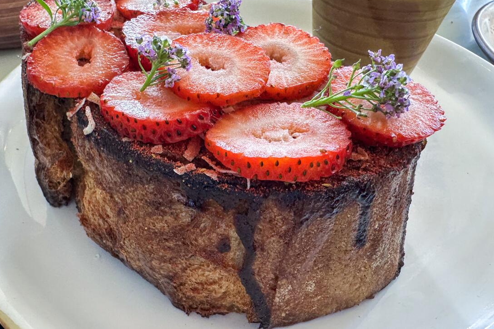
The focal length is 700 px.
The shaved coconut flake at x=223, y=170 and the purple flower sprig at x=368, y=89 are 5 cm apart.
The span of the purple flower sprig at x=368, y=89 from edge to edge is 2 cm.
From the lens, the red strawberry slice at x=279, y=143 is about 21 cm away.
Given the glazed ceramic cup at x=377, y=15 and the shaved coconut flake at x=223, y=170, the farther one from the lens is the glazed ceramic cup.
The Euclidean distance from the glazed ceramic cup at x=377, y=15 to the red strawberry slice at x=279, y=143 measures 12 cm.
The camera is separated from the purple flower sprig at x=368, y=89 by 21 cm.
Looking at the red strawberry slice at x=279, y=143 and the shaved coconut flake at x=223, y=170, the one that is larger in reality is the red strawberry slice.
